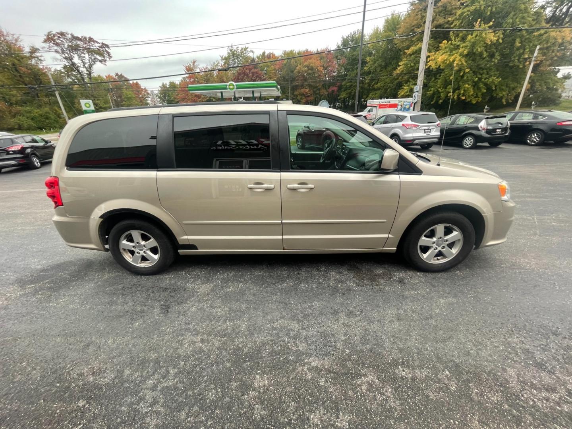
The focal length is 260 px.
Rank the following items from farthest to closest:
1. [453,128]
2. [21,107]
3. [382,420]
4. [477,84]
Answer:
[21,107]
[477,84]
[453,128]
[382,420]

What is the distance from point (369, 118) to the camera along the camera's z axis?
79.9 feet

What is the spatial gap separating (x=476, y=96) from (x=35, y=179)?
31513 millimetres

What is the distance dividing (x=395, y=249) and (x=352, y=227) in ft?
1.90

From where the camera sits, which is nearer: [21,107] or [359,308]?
[359,308]

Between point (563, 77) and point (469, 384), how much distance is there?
4003cm

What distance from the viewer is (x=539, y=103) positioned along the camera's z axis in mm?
26906

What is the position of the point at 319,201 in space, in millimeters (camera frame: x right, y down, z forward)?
(339, -130, 2662)

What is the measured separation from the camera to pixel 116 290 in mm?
2822

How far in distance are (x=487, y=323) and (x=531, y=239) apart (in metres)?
2.26

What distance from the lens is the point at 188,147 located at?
105 inches

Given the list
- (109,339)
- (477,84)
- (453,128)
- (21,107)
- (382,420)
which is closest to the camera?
(382,420)

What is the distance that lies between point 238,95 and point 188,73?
10.0m

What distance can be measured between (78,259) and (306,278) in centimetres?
306

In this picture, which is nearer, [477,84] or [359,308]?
[359,308]

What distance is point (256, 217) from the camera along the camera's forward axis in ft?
9.00

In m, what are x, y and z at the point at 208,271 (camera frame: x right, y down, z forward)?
(-0.92, 0.67, 3.12)

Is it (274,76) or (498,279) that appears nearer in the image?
(498,279)

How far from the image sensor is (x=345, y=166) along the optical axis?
2809 mm

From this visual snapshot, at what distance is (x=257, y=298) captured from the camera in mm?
2609

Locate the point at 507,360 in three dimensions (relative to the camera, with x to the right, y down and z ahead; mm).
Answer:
(1568, 1029, 1863)

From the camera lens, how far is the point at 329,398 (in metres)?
1.65

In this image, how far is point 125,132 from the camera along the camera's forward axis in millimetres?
2713
